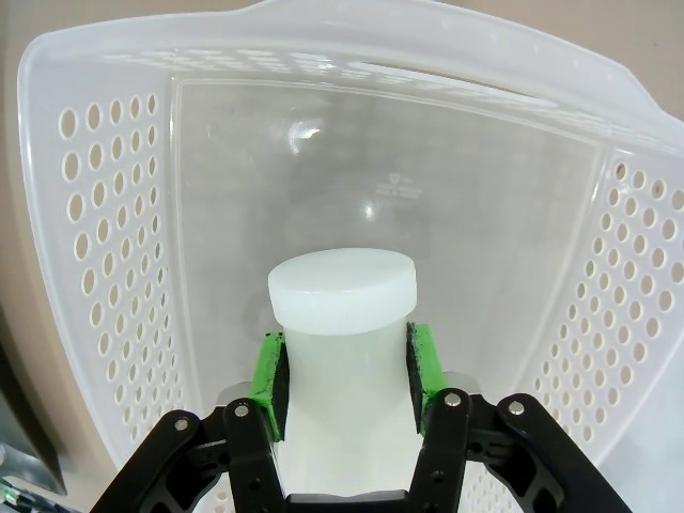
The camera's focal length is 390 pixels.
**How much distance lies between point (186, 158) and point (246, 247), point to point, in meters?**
0.046

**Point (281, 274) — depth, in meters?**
0.129

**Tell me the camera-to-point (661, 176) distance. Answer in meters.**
0.111

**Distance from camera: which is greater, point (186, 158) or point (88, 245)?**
point (186, 158)

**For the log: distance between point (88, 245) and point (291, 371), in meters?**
0.081

